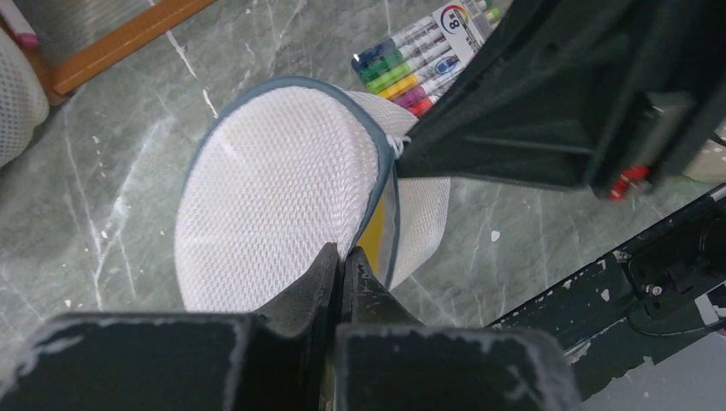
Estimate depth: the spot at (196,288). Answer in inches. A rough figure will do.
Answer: 8
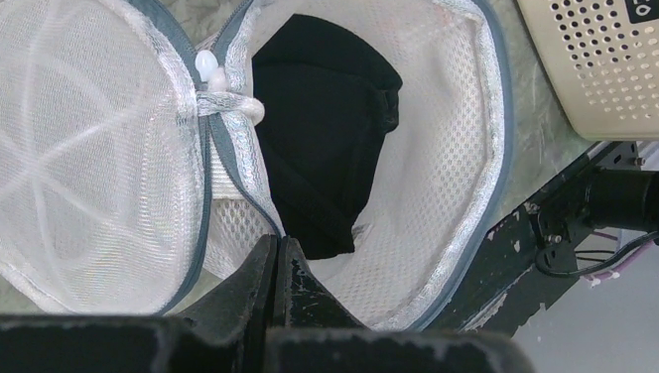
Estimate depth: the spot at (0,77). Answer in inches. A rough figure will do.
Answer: 7
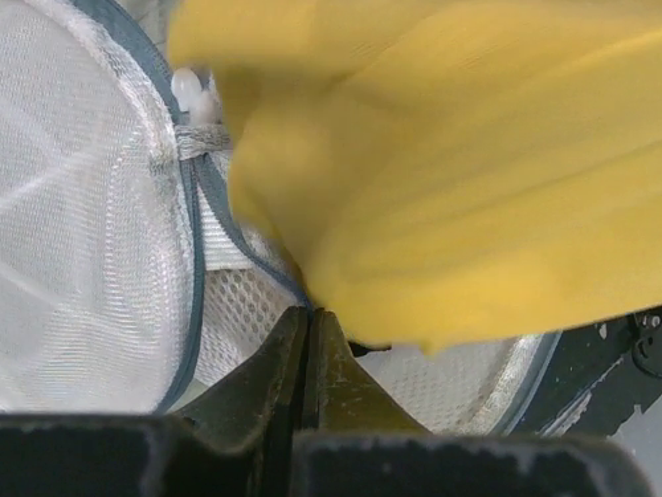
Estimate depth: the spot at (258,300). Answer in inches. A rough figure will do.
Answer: 6
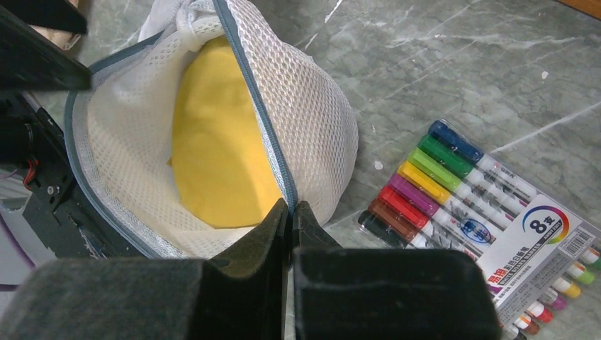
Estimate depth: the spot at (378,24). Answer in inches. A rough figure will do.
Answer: 10
